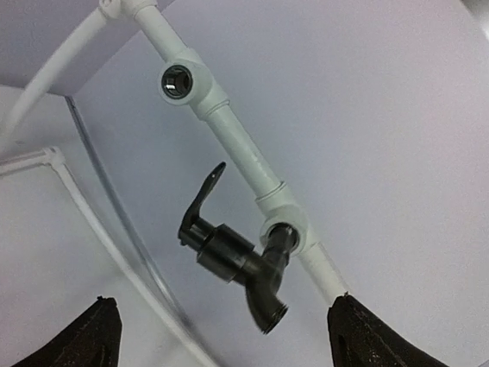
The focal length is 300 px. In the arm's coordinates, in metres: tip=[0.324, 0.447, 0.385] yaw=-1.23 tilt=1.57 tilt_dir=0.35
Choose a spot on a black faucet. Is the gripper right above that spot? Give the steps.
Black faucet: pixel (227, 254)
Where the gripper would land: left of the picture
Offset right in the picture ≈ 0.024 m
Offset up in the picture ≈ 0.064 m
Picture right, in the arm's axes = (cos(yaw), sin(yaw)) = (cos(-1.23), sin(-1.23)) = (0.334, -0.942)
Picture up, in the arm's axes = (-sin(yaw), cos(yaw)) = (0.942, 0.334)
Move = offset right · picture right + offset up · picture up = 0.024 · (0.334, -0.942) + 0.064 · (0.942, 0.334) = (0.068, -0.001) m
New position = tip + move = (0.324, 0.447) + (0.068, -0.001) = (0.392, 0.446) m
Length of the move = √(0.068² + (-0.001)²) = 0.068 m
Lined up (within 0.02 m)? 0.068 ≥ 0.02, so no
